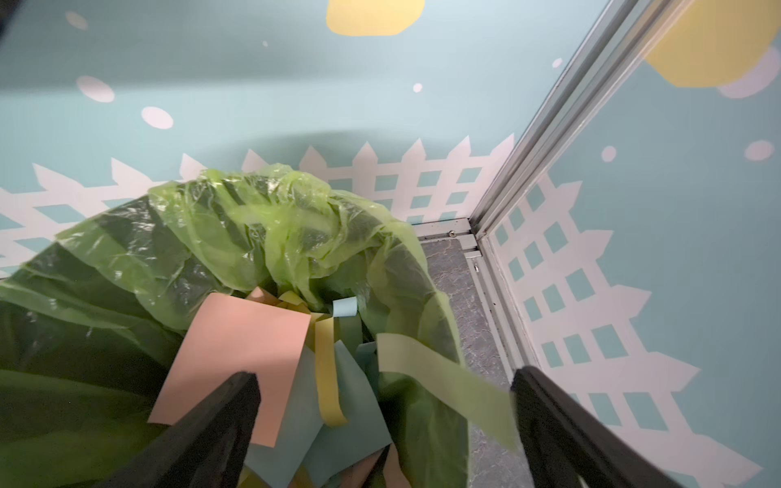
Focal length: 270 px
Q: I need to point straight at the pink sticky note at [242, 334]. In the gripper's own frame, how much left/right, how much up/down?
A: 3.9 inches to the left / 2.0 inches down
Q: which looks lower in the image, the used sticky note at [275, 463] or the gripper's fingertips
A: the used sticky note at [275, 463]
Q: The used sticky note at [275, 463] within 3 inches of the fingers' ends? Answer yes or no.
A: no
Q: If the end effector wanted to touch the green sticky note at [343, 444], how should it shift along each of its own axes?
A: 1.2 inches to the left / 5.1 inches down / 2.1 inches forward
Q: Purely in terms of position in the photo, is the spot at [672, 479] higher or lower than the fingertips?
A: lower
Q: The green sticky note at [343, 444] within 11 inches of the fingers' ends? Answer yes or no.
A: yes
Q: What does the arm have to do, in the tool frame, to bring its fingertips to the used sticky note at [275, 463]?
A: 2.8 inches to the left / 4.4 inches down / 1.3 inches forward
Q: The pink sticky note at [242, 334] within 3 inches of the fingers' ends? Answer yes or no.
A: no
